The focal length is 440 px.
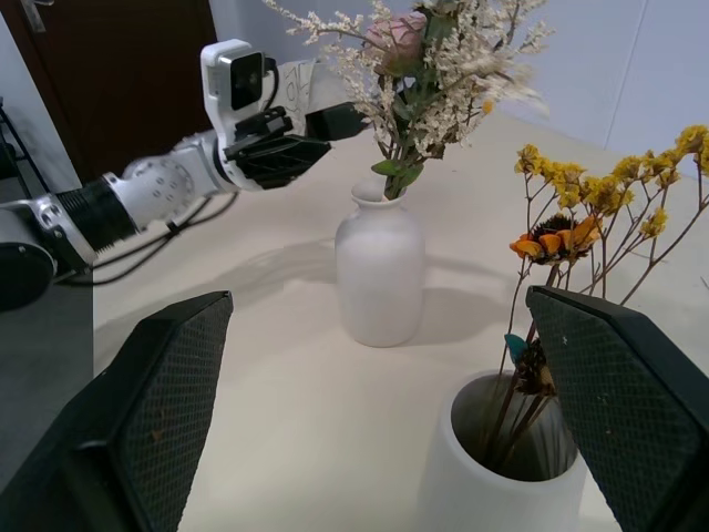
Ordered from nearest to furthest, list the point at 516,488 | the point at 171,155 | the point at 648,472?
the point at 648,472
the point at 516,488
the point at 171,155

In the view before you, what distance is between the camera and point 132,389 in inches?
2.43

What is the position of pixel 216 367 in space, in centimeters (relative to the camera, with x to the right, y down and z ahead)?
(-2.8, 2.1, 9.1)

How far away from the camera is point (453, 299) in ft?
1.43

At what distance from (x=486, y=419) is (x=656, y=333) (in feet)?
0.49

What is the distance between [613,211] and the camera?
0.17 metres

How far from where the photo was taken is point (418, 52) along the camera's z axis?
25.6 centimetres

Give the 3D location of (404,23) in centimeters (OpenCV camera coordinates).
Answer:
(3.3, -14.0, 25.3)

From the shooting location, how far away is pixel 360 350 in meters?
0.39

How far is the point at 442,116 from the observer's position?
270 millimetres

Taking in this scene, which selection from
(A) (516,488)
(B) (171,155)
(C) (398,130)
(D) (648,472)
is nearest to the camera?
(D) (648,472)

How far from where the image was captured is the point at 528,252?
18.9 cm

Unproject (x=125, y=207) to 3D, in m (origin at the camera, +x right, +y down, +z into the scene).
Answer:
(-0.181, -0.047, 0.355)

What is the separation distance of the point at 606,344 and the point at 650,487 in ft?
0.07

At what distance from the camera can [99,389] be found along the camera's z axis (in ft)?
0.21

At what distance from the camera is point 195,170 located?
0.38m

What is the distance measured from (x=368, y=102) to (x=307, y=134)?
106 mm

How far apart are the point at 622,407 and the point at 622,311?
0.02 metres

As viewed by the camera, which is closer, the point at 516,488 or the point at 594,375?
the point at 594,375

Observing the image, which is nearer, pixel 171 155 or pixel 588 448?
pixel 588 448

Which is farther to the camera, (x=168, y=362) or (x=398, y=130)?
(x=398, y=130)

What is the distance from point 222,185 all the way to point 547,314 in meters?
0.34

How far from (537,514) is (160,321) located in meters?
0.16
